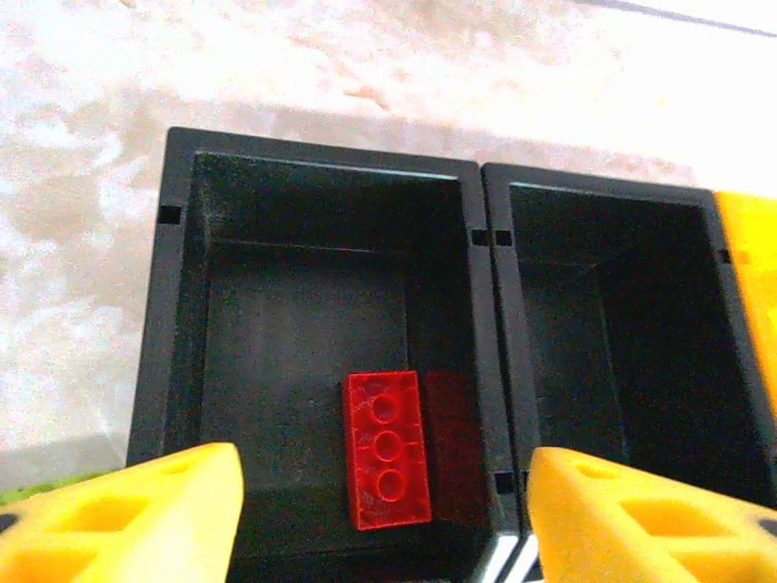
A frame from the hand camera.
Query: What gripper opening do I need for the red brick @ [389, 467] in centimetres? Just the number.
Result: 3.3
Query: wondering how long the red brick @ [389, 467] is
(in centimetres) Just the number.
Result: 6.4
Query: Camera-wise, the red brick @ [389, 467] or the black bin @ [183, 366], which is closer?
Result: black bin
